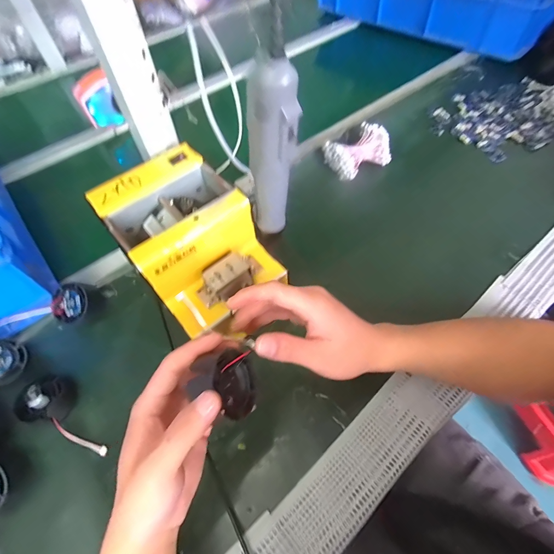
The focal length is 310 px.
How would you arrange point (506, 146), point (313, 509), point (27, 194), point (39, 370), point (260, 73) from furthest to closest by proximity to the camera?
point (27, 194) > point (506, 146) > point (39, 370) > point (313, 509) > point (260, 73)

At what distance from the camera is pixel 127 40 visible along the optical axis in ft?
0.942

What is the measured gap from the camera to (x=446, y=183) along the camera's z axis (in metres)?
0.577

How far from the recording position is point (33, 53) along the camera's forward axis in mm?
815

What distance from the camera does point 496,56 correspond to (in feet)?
2.238

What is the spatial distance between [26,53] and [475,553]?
134.2 cm

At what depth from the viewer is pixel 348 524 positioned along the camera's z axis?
289mm

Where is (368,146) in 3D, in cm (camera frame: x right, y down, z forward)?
(15.3, -21.9, 52.3)

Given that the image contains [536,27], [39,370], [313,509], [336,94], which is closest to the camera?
[313,509]

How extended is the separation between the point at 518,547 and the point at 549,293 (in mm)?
294

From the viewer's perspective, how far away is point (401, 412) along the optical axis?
1.072ft

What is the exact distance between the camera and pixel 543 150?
21.65 inches

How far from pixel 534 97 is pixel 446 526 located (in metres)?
0.759

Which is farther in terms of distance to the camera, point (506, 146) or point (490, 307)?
point (506, 146)

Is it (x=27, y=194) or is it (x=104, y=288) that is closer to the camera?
(x=104, y=288)

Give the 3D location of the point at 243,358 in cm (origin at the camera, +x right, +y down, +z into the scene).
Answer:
(-2.7, 6.6, 25.1)

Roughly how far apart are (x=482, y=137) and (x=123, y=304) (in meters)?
0.674

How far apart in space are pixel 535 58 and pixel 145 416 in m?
1.003

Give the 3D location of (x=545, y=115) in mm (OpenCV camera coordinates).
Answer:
(522, -313, 605)

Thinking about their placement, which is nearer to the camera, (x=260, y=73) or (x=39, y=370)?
(x=260, y=73)

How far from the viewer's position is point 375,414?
1.084 feet

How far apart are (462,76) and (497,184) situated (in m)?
0.318

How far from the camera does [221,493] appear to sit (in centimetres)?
29.8
